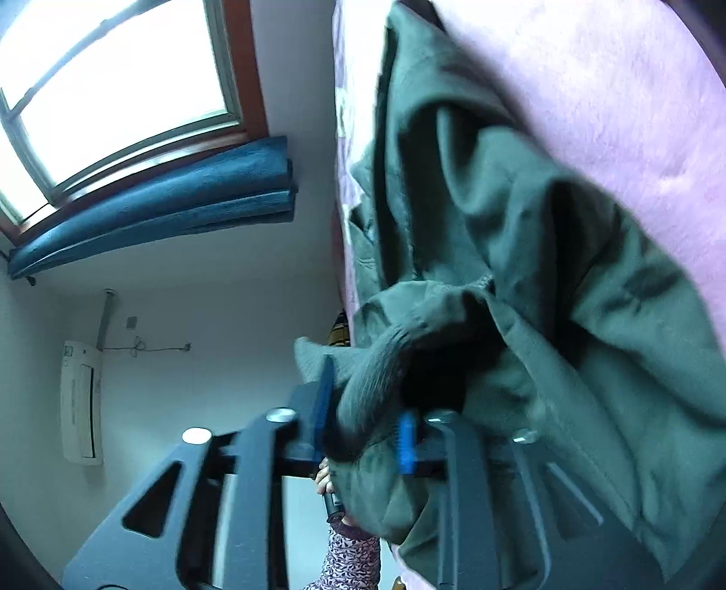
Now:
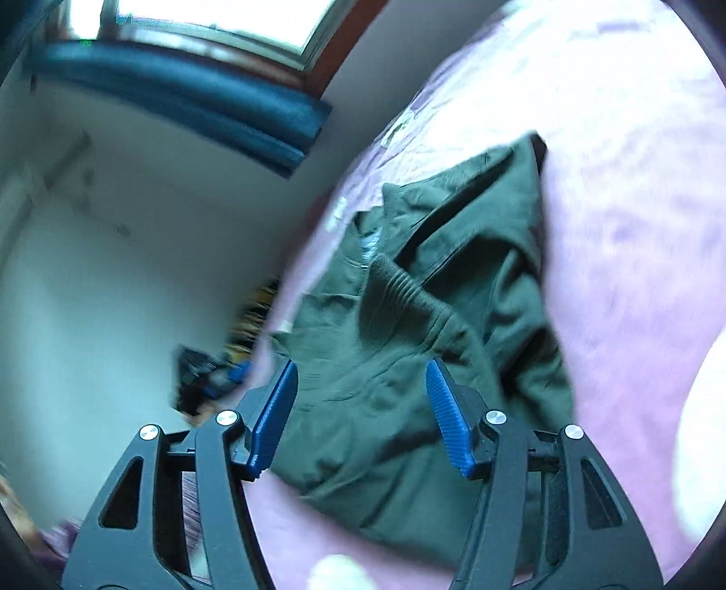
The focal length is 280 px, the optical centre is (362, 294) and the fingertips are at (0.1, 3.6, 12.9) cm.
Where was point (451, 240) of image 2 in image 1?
[393, 167]
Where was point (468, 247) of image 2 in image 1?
[404, 160]
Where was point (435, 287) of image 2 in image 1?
[422, 240]
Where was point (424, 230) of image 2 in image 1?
[378, 179]
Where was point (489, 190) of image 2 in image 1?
[392, 83]
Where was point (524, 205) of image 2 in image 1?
[418, 53]
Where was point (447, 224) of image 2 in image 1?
[386, 154]
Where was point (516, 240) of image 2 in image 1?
[431, 95]
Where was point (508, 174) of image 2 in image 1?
[399, 51]
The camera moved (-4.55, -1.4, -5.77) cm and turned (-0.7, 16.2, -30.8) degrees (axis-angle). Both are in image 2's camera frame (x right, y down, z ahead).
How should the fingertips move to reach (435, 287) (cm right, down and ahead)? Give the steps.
Same point in image 1: (422, 240)
Lens distortion: small
Corrected for the turn = (422, 240) rotated by (0.7, -16.2, 30.8) degrees = (365, 255)
Parallax in x = 365 - 435 = -70 px
Pixels from centre = 365 - 362 = 3 px
Depth = (focal length · move right - pixels from centre · move ahead) / parallax = (280 · (-4.55) - 3 · (-5.77)) / (-70) = (-1274 - (-17.31)) / (-70) = -1256.69 / (-70) = 18.0 cm
Right of the camera = (x - centre x) · depth / focal length = (435 - 362) · 18.0 / 280 = 4.7 cm
Down from the camera = (y - centre y) · depth / focal length = (287 - 294) · 18.0 / 280 = -0.5 cm
Offset = (right, down, depth) - fingertips = (4.7, -0.5, 18.0) - (0.1, 3.6, 12.9) = (4.6, -4.1, 5.1) cm
Would the fingertips close on that exact spot? no
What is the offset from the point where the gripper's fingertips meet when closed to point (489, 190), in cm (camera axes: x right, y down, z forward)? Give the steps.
Same point in image 1: (392, 83)
Lens distortion: too large to triangulate
Estimated depth ≈ 17.1 cm
Right of the camera ≈ 8.8 cm
Down from the camera ≈ -7.2 cm
Offset = (right, down, depth) - fingertips = (8.8, -7.2, 17.1) - (0.1, 3.6, 12.9) = (8.7, -10.8, 4.2) cm
Would the fingertips close on that exact spot? no
